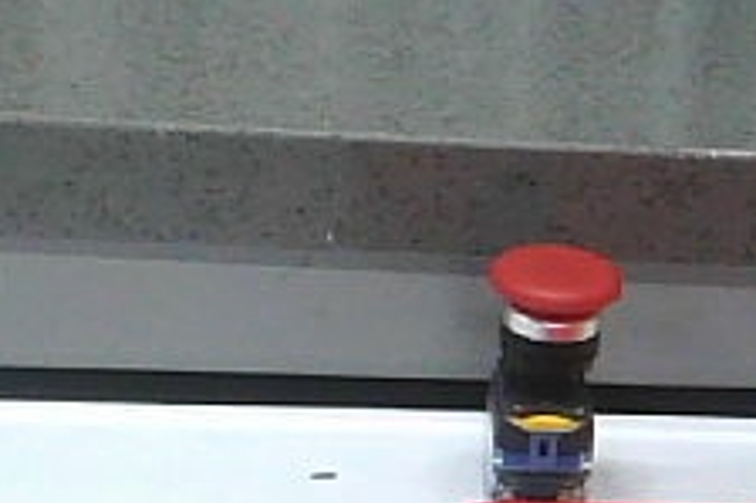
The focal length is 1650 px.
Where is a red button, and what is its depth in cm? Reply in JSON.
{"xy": [555, 281], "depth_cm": 47.4}
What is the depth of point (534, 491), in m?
0.489
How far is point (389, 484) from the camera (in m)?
0.509
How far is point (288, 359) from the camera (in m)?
0.554
